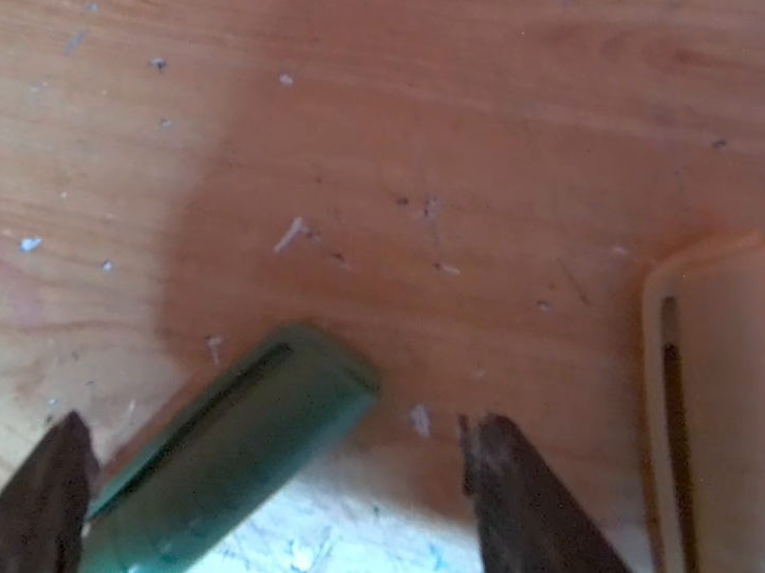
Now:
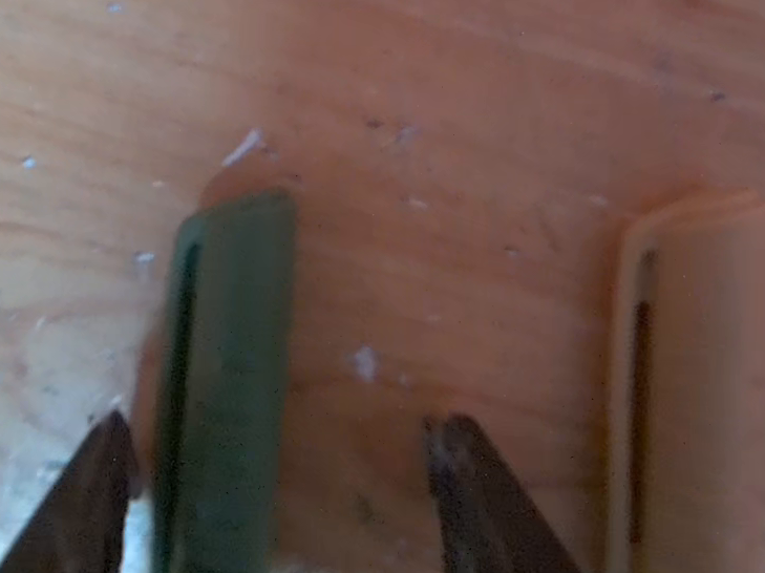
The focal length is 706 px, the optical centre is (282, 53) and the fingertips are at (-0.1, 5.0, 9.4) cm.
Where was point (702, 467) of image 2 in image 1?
[744, 499]
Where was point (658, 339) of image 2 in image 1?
[687, 378]
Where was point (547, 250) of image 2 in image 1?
[576, 301]
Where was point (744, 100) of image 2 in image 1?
[746, 143]
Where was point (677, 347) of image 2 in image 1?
[704, 386]
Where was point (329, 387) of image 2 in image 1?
[391, 446]
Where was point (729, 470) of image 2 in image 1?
out of view
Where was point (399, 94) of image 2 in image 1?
[422, 172]
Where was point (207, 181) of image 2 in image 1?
[261, 267]
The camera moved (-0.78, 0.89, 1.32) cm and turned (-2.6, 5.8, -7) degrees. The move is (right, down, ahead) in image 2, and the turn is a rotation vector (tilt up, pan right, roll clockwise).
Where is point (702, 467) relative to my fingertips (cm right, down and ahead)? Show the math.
Match in image 1: (744, 499)
Lens distortion: small
Corrected for the turn = (744, 499) rotated by (2.6, -5.8, 7) degrees = (587, 477)
Parallax in x = 587 - 702 = -115 px
Pixels from centre = 587 - 282 = 305 px
Depth = (focal length * move right - pixels from centre * move ahead) / parallax = (706 * (-0.78) - 305 * 1.32) / (-115) = (-550.68 - 402.6) / (-115) = -953.28 / (-115) = 8.3 cm
Right of the camera ≈ 5.0 cm
Down from the camera ≈ 4.6 cm
From the fingertips = (right, down, depth) - fingertips = (5.0, 4.6, 8.3) - (-0.1, 5.0, 9.4) = (5.1, -0.4, -1.1) cm
Would the fingertips close on that exact spot? no
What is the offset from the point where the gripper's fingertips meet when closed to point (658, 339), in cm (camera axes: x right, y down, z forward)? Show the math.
Match in image 1: (687, 378)
Lens distortion: small
Corrected for the turn = (687, 378) rotated by (2.6, -5.8, 7) degrees = (553, 365)
Parallax in x = 553 - 658 = -105 px
Pixels from centre = 553 - 282 = 271 px
Depth = (focal length * move right - pixels from centre * move ahead) / parallax = (706 * (-0.78) - 271 * 1.32) / (-105) = (-550.68 - 357.72) / (-105) = -908.4 / (-105) = 8.7 cm
Right of the camera ≈ 4.6 cm
Down from the camera ≈ 3.3 cm
From the fingertips = (right, down, depth) - fingertips = (4.6, 3.3, 8.7) - (-0.1, 5.0, 9.4) = (4.7, -1.7, -0.7) cm
Would the fingertips close on that exact spot? no
